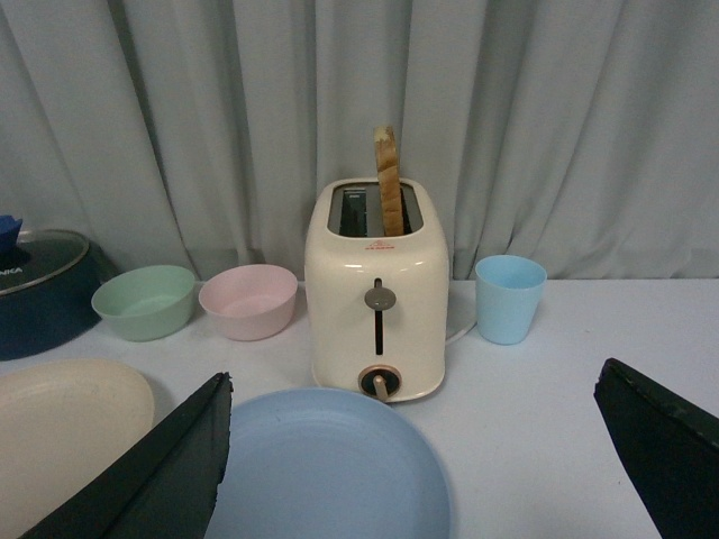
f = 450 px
1. Before I do anything, I need to know how wide the blue cup is.
6.6cm
2. Give the true size of the blue cup along its longest axis.
10.3cm
3. Which of the blue plate at x=326, y=463 or the blue cup is the shorter distance from the camera?
the blue plate
4. From the camera, how far is the cream toaster?
35.3cm
5. Distance, the cream toaster at x=378, y=286 to the blue plate at x=326, y=463?
15.6cm
